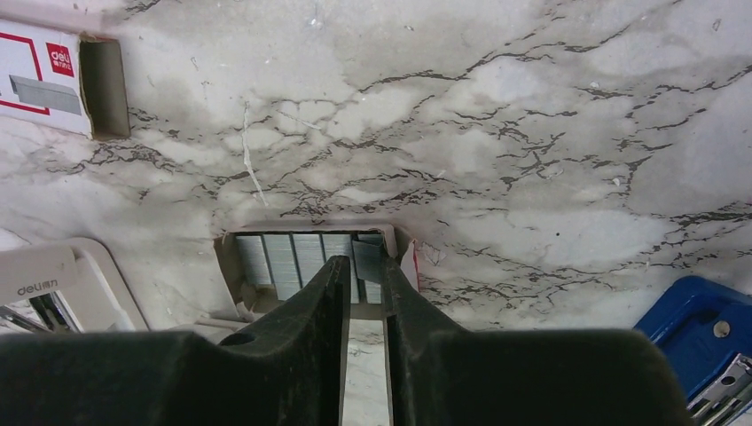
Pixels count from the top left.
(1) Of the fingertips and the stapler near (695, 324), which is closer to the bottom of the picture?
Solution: The stapler near (695, 324).
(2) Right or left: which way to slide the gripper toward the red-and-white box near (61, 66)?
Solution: Left.
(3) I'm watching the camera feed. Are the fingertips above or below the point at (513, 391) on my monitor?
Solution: Above.
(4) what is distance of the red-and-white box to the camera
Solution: 13.6 cm.
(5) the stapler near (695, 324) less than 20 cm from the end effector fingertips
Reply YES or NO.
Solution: YES.
